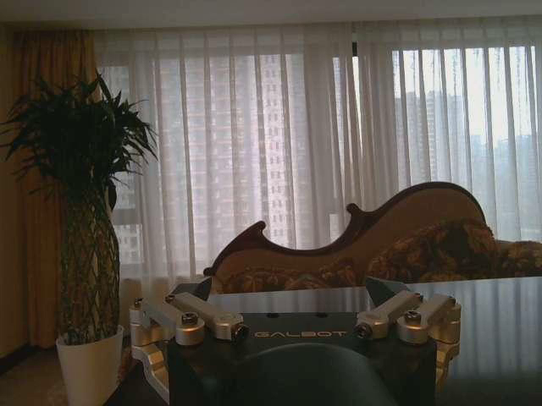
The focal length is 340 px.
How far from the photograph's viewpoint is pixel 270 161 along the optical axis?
2.539m

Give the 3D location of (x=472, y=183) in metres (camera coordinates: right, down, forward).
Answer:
(1.566, -0.190, 2.590)

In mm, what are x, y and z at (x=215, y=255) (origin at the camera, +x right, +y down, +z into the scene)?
(-426, 366, 2515)

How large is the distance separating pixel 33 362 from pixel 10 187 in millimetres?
1199

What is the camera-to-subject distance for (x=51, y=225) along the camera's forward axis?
91.46 inches

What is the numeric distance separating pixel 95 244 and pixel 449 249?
1842 millimetres

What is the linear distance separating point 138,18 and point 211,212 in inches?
55.49

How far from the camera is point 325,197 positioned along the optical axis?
2.559 m

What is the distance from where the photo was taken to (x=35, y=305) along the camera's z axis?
2.310m

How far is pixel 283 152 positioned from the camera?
2.542 meters

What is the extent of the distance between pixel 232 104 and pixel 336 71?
0.845 m

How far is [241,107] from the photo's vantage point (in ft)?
8.288

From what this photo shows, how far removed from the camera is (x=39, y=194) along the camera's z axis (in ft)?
7.531

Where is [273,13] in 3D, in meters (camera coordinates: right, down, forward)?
(0.013, -1.305, 2.230)

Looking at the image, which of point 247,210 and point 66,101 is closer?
point 66,101

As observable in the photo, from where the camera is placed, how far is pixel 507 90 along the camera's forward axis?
260.3cm

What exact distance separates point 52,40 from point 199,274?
1953mm

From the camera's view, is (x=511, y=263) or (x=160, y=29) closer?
(x=511, y=263)

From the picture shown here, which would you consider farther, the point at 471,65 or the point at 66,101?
the point at 471,65

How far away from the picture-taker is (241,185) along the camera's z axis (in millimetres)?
2532

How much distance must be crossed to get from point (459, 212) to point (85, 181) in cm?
207.7
